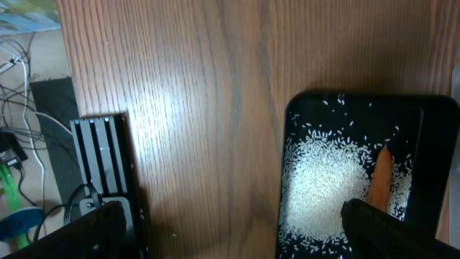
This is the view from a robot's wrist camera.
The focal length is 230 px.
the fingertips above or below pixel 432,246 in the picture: above
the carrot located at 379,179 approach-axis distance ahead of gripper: 16.2 centimeters
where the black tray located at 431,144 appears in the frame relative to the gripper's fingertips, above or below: above
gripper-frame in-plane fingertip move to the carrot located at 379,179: right: 18.5 centimeters, down: 11.0 centimeters
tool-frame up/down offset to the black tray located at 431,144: down: 6.5 centimeters
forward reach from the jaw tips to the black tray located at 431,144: 17.2 centimeters
